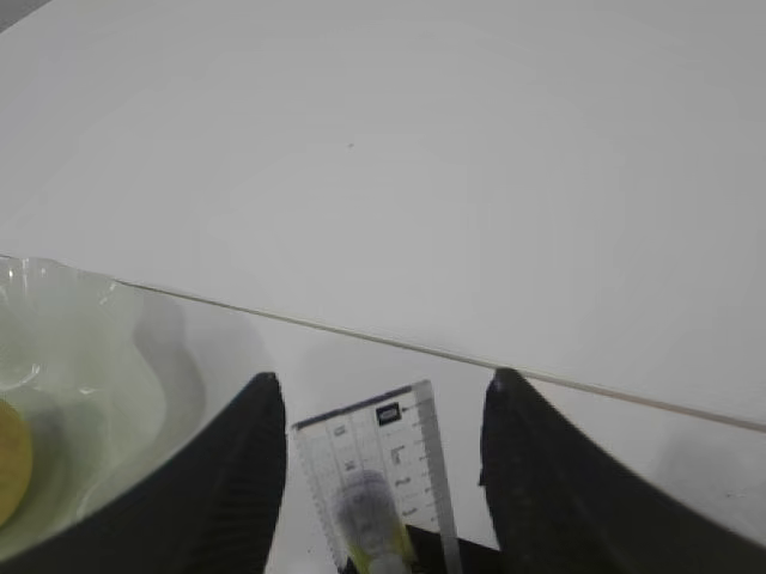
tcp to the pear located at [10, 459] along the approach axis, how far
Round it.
11 cm.

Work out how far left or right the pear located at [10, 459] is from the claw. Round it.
From here, 17 cm to the left.

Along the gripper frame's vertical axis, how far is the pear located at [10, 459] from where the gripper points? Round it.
Shift 12 cm down.

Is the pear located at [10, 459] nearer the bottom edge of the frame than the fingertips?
Yes.

